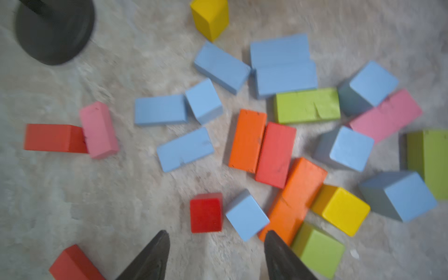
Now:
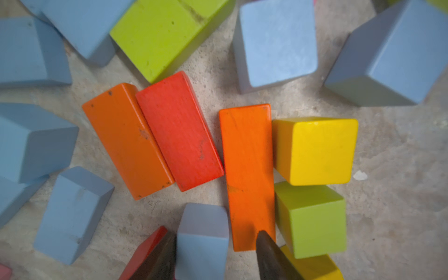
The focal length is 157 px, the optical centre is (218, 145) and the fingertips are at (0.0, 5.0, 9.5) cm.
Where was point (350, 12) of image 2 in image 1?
[387, 162]
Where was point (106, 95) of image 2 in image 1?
[256, 113]
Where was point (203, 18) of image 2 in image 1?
[319, 117]
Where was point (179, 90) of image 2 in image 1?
[289, 135]
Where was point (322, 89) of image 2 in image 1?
[355, 187]
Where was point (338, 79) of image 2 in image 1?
[367, 186]
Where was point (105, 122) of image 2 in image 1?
[245, 122]
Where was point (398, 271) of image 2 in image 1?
out of view
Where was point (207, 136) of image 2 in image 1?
[287, 164]
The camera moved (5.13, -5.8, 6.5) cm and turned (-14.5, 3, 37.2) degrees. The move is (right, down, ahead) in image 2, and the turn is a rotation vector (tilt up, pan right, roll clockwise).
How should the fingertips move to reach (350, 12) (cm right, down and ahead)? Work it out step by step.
Match in image 1: (387, 162)
Lens distortion: small
With the camera's turn undone = (387, 162) rotated by (14.5, -3, -37.2) degrees = (348, 17)
Parallax in y = 17 - 12 = 5 px, too small to triangulate
Estimated depth ≈ 8.7 cm
Right of the camera ≈ 7.4 cm
Down from the camera ≈ -6.9 cm
From the fingertips = (right, down, depth) - fingertips = (7.4, -6.9, 8.7) - (0.0, 5.0, 9.5) = (7.4, -11.9, -0.8) cm
Between the fingers? no
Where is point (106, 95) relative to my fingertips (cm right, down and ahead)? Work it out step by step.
Match in image 1: (256, 113)
Lens distortion: small
With the camera's turn undone = (256, 113) rotated by (14.5, -3, -37.2) degrees = (209, 55)
Parallax in x = 209 - 106 = 103 px
Pixels from centre = 209 - 218 = -9 px
Depth = (focal length * move right - pixels from centre * move ahead) / parallax = (157 * 5.13 - (-9) * 6.5) / 103 = (805.41 - (-58.5)) / 103 = 863.91 / 103 = 8.4 cm
Right of the camera ≈ -5.9 cm
Down from the camera ≈ -2.5 cm
From the fingertips = (right, down, depth) - fingertips = (-5.9, -2.5, 8.4) - (0.0, 5.0, 9.5) = (-5.9, -7.5, -1.1) cm
Between the fingers? no
